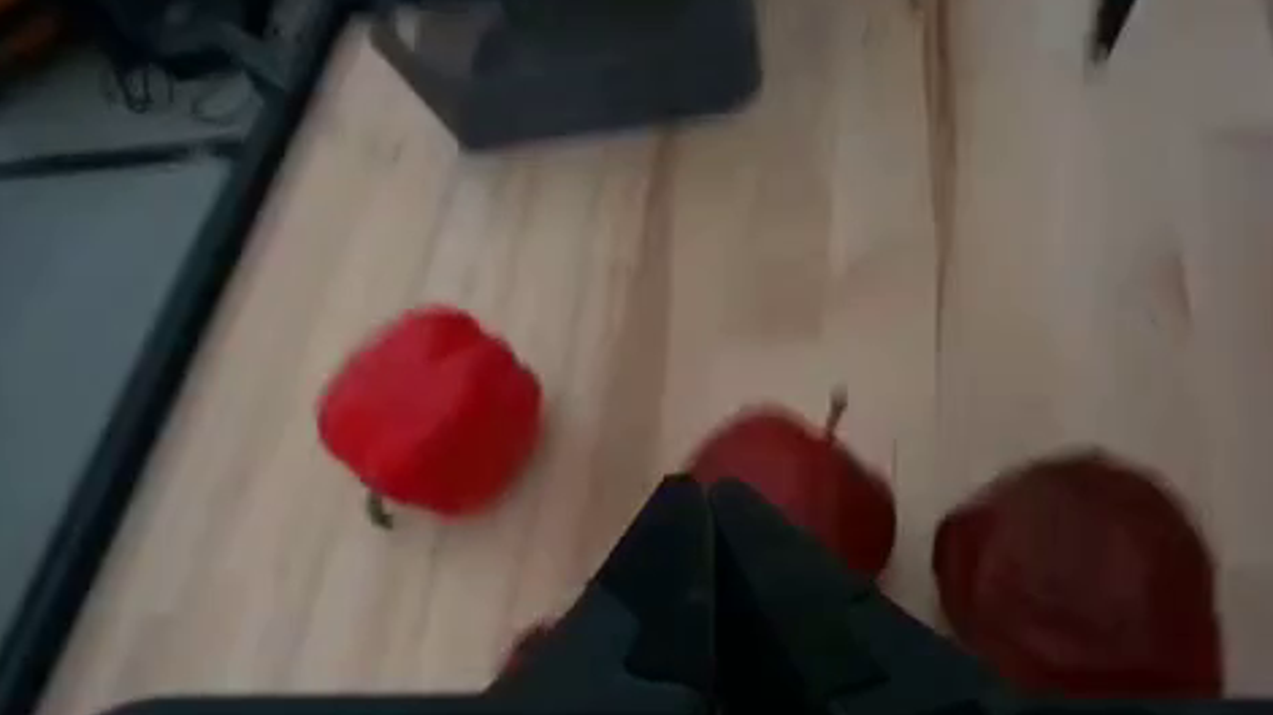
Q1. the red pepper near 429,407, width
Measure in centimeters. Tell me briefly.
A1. The breadth of the red pepper near 429,407 is about 7.7 cm.

